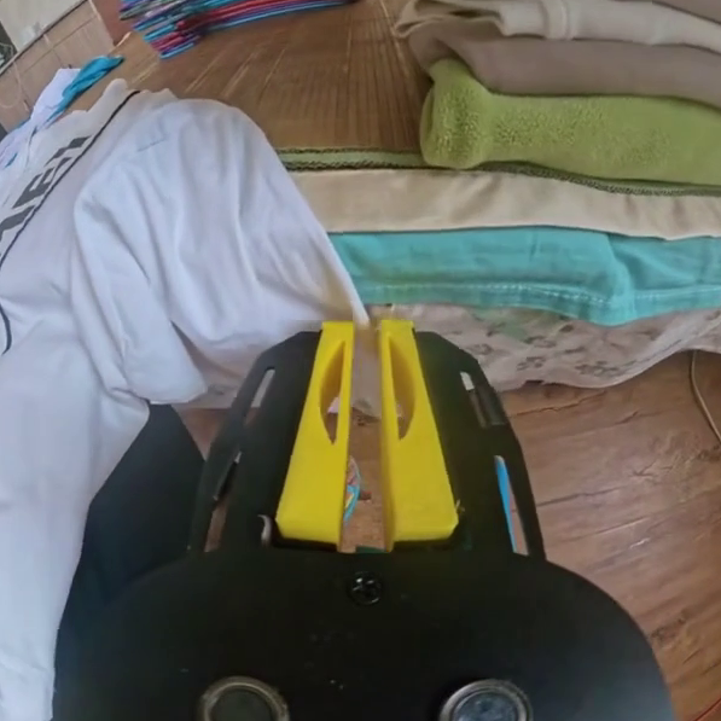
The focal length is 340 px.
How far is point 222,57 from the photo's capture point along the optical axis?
0.256m

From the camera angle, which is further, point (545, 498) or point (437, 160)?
point (545, 498)

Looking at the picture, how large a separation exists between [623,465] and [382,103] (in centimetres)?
71.7

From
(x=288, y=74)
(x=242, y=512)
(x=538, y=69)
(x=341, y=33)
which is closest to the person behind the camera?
(x=242, y=512)

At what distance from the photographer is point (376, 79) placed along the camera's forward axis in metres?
0.176

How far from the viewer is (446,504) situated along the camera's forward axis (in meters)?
0.066

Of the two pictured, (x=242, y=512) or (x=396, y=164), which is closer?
(x=242, y=512)

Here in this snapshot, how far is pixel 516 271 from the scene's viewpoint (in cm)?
14.7

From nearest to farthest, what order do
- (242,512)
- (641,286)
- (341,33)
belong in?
(242,512) < (641,286) < (341,33)

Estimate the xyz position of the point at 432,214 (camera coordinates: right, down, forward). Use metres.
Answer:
(0.031, -0.062, 0.134)

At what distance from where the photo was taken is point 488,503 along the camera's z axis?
65mm

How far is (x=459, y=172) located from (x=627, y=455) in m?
0.680

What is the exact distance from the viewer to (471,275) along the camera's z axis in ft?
0.499

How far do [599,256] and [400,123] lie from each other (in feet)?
0.410

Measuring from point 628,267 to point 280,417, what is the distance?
0.625 ft

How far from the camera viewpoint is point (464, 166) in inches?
4.99

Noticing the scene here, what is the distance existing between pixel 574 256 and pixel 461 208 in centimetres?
6.2

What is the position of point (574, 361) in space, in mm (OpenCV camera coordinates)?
(205, 5, 287)

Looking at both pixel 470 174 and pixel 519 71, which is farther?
pixel 470 174

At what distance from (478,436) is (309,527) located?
0.142ft

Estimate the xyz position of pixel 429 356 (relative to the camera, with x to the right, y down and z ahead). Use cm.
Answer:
(2.0, -0.1, 9.9)

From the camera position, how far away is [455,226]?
13.3 cm

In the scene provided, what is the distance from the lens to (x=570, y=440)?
0.566m
